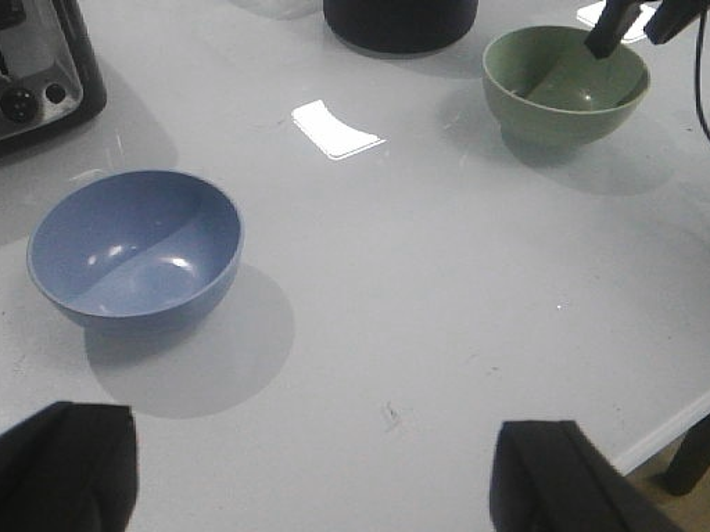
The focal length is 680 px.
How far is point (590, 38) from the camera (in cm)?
53.5
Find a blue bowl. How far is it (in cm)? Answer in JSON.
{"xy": [135, 255], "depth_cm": 49.2}
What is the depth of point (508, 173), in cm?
56.7
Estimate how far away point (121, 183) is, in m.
0.477
